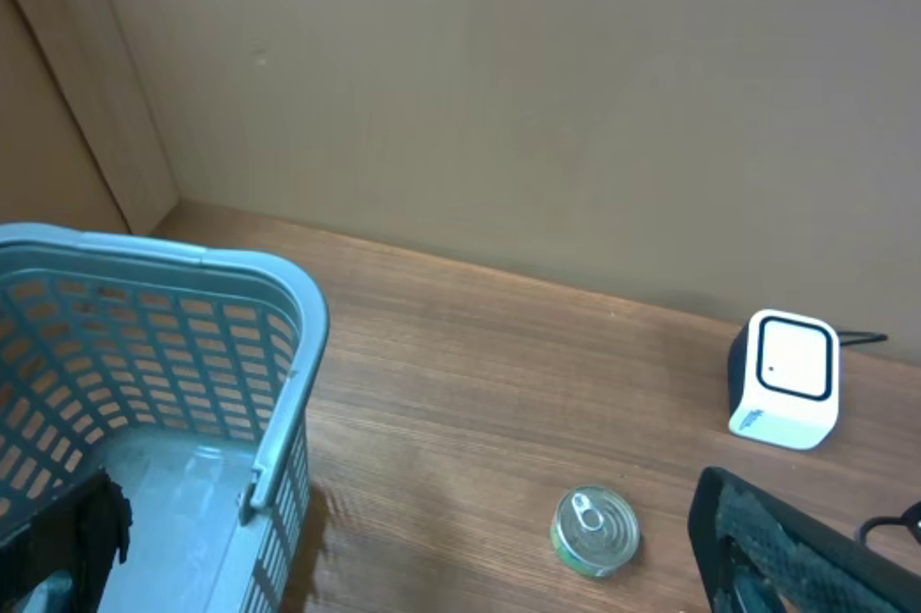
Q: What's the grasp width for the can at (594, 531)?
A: roughly 7.9cm
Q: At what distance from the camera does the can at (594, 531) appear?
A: That's 52.0cm.
